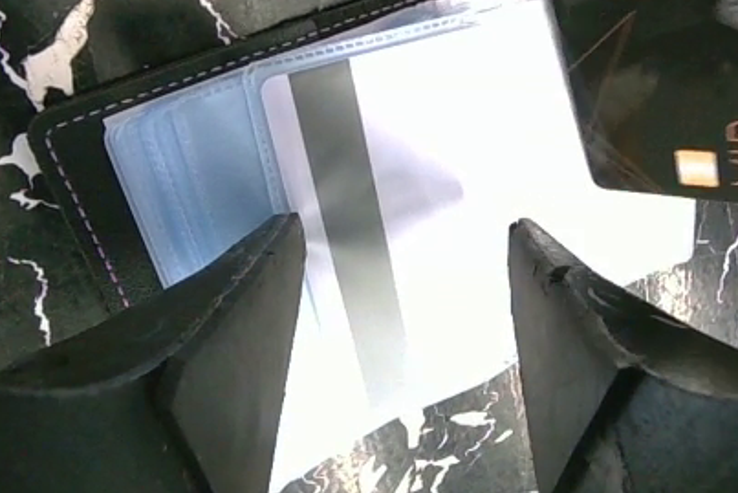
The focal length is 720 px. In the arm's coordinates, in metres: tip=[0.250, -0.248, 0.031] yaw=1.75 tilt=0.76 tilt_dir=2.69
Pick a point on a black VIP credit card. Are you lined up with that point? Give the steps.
Black VIP credit card: at (694, 107)
Where the gripper would land if it went straight down: (365, 206)
Error right in the picture ≈ 0.062 m
Error up in the picture ≈ 0.025 m
Picture right, in the arm's axes = (cos(yaw), sin(yaw)) = (cos(1.75), sin(1.75)) = (-0.178, 0.984)
Picture up, in the arm's axes = (-sin(yaw), cos(yaw)) = (-0.984, -0.178)
Move = error right × picture right + error up × picture up = 0.062 × (-0.178, 0.984) + 0.025 × (-0.984, -0.178) = (-0.036, 0.057) m
Goal = tip + move = (0.250, -0.248) + (-0.036, 0.057) = (0.214, -0.191) m
Length of the move = √((-0.036)² + 0.057²) = 0.067 m
Lined up (within 0.02 m)? 0.067 ≥ 0.02, so no
